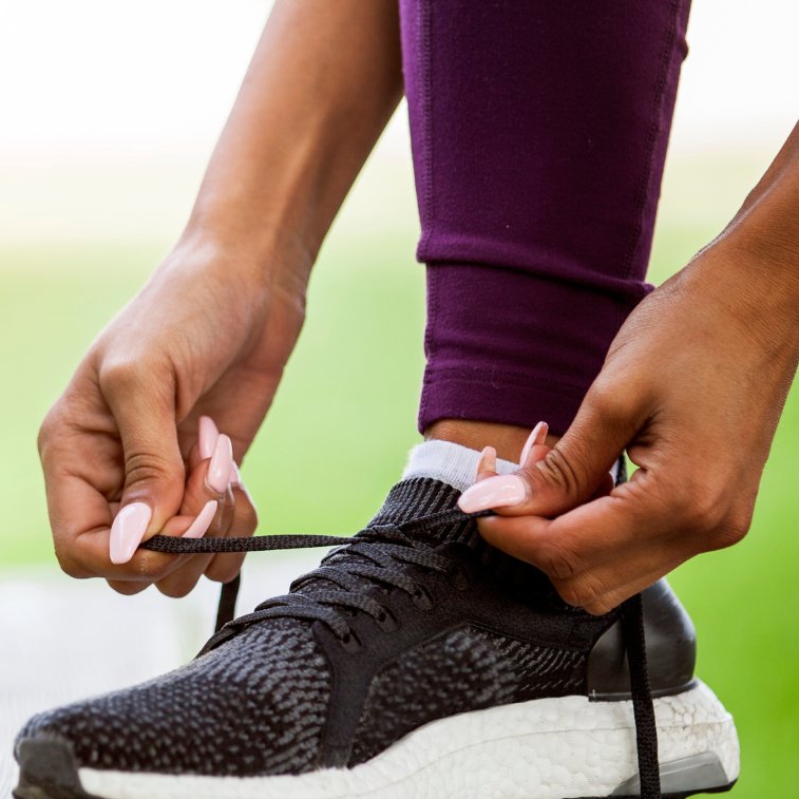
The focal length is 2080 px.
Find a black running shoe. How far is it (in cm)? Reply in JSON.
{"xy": [392, 701], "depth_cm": 77.8}
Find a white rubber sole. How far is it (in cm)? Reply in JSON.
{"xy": [462, 768], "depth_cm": 78.1}
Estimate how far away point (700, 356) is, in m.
0.74
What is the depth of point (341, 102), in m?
0.96
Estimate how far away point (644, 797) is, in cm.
80.5
